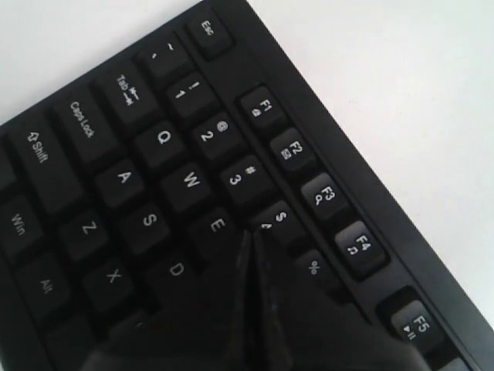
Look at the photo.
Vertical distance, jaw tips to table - 2.5 cm
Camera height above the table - 14.9 cm
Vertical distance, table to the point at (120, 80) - 1.9 cm
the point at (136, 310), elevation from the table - 1.8 cm
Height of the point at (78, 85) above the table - 1.5 cm
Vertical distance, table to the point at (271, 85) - 1.9 cm
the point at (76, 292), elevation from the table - 1.7 cm
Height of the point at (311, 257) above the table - 2.1 cm
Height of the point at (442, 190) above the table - 0.0 cm
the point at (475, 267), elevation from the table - 0.0 cm
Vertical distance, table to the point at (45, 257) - 1.6 cm
